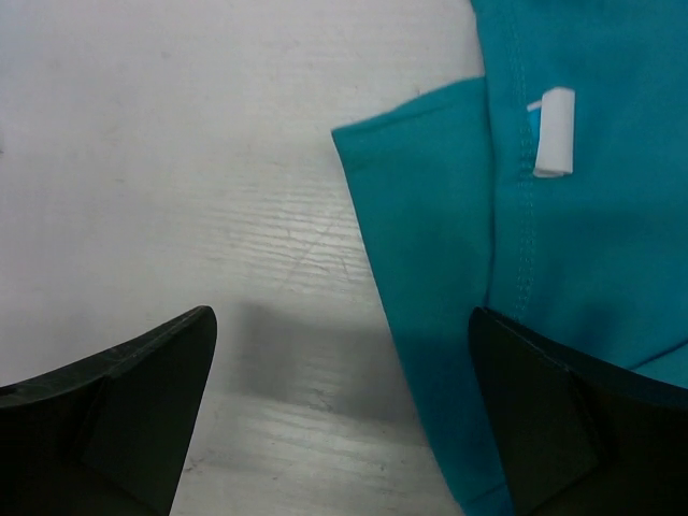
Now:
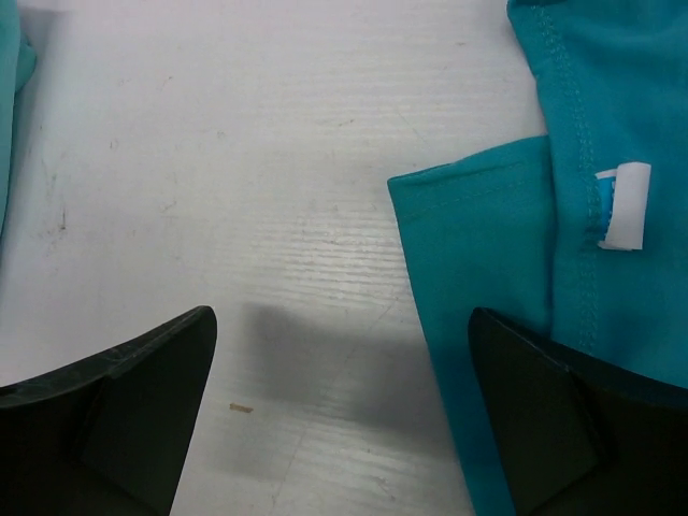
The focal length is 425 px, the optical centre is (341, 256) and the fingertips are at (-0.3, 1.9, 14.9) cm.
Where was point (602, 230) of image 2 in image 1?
[534, 158]
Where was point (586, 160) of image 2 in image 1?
[518, 94]
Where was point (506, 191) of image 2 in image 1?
[445, 130]
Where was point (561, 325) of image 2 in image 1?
[502, 255]
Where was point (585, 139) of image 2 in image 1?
[518, 74]
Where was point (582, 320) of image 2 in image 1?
[521, 248]
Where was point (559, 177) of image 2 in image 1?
[494, 112]
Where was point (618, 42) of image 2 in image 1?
out of view
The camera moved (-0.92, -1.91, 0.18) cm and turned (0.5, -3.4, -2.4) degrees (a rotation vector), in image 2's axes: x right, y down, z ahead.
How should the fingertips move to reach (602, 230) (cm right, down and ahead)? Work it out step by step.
In image 1: (534, 158)
Lens distortion: small
Without the rotation = (534, 158) rotated by (-0.5, 3.4, 2.4) degrees = (569, 168)
Parallax in y = 168 - 230 = -62 px
Pixels from centre = 168 - 256 = -88 px
Depth = (focal length * move down - pixels from centre * move ahead) / parallax = (425 * (-1.91) - (-88) * 0.18) / (-62) = (-811.75 - (-15.84)) / (-62) = -795.91 / (-62) = 12.8 cm
Right of the camera = (x - centre x) * depth / focal length = (602 - 341) * 12.8 / 425 = 7.9 cm
Down from the camera = (y - centre y) * depth / focal length = (230 - 256) * 12.8 / 425 = -0.8 cm
From the fingertips = (right, down, depth) - fingertips = (7.9, -0.8, 12.8) - (-0.3, 1.9, 14.9) = (8.2, -2.7, -2.1) cm
Between the fingers? no
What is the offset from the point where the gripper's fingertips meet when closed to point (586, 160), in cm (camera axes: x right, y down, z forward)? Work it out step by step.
In image 1: (518, 94)
Lens distortion: small
Without the rotation = (518, 94) rotated by (-0.5, 3.4, 2.4) degrees = (555, 102)
Parallax in y = 102 - 160 = -58 px
Pixels from centre = 102 - 256 = -154 px
Depth = (focal length * move down - pixels from centre * move ahead) / parallax = (425 * (-1.91) - (-154) * 0.18) / (-58) = (-811.75 - (-27.72)) / (-58) = -784.03 / (-58) = 13.5 cm
Right of the camera = (x - centre x) * depth / focal length = (586 - 341) * 13.5 / 425 = 7.8 cm
Down from the camera = (y - centre y) * depth / focal length = (160 - 256) * 13.5 / 425 = -3.0 cm
From the fingertips = (right, down, depth) - fingertips = (7.8, -3.0, 13.5) - (-0.3, 1.9, 14.9) = (8.1, -4.9, -1.4) cm
Between the fingers? no
